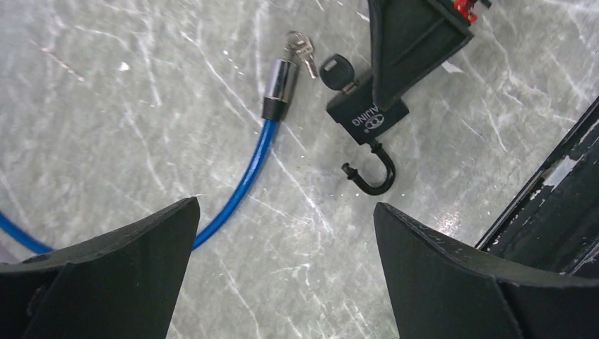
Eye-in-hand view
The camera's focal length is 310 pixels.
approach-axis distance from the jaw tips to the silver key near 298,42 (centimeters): 22.0
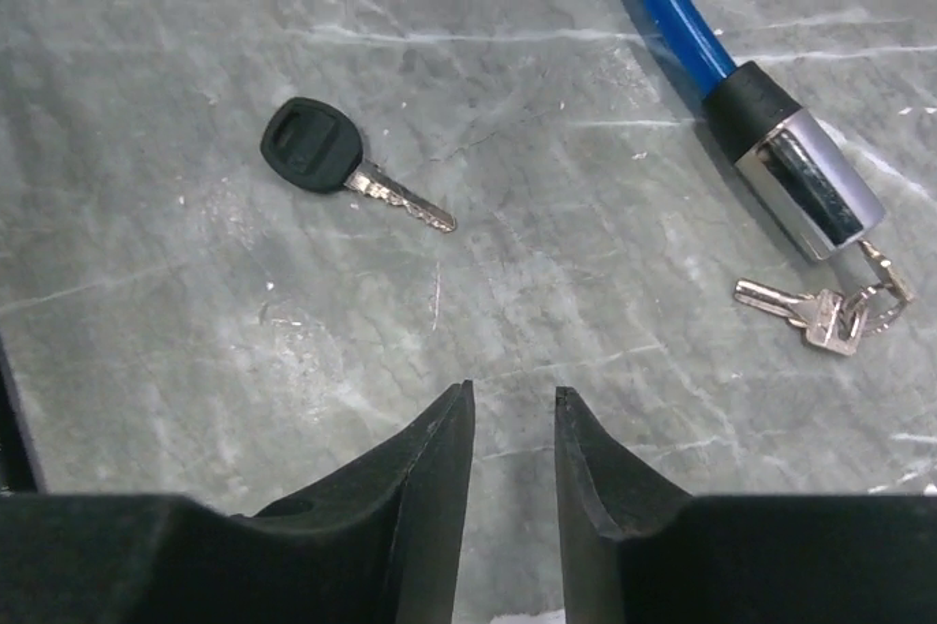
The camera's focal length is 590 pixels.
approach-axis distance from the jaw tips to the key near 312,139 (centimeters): 7.7
